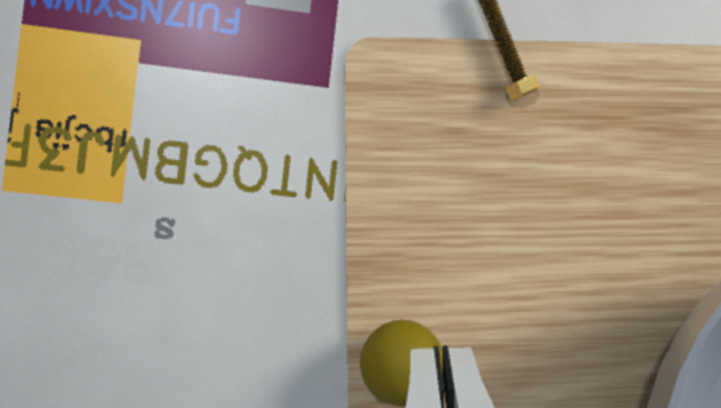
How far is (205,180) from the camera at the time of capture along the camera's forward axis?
0.284 m

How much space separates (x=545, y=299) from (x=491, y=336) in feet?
0.095

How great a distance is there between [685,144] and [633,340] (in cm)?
9.1

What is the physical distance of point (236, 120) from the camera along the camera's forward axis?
0.286m

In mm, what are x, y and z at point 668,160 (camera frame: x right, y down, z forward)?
(138, -19, 295)

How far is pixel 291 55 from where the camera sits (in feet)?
0.944

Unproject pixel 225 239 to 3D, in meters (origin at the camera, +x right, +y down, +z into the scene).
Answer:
(-0.055, 0.015, 0.284)

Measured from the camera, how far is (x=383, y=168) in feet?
0.942

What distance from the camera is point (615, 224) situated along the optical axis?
293mm

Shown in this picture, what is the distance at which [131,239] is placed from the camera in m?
0.282

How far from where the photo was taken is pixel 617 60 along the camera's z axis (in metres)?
0.295

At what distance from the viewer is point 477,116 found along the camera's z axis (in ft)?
0.952
